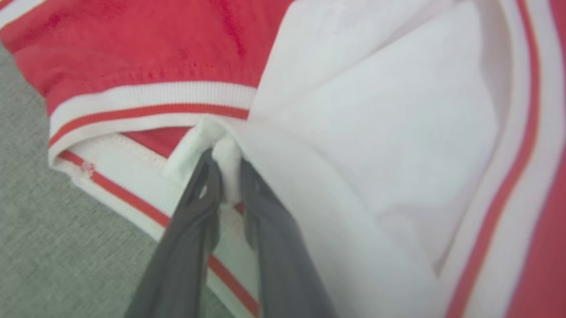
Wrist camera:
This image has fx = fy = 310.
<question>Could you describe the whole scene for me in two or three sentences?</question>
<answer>Red and white cloth, probably a piece of clothing, is spread across a plain grey surface, with bands of white and red stripes along its edges. Two dark gripper fingers reach in from the bottom and hold a pinched bit of the white fabric. The picture is hazy and a little blurred, especially on the right.</answer>
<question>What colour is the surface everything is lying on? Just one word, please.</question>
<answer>Grey</answer>
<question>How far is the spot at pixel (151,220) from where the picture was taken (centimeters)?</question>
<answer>10.0 centimeters</answer>
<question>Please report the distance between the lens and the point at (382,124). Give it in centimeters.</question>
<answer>10.2 centimeters</answer>
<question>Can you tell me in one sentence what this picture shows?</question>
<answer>A gripper is pinching a fold of white fabric on what looks like a red and white garment with striped trim.</answer>
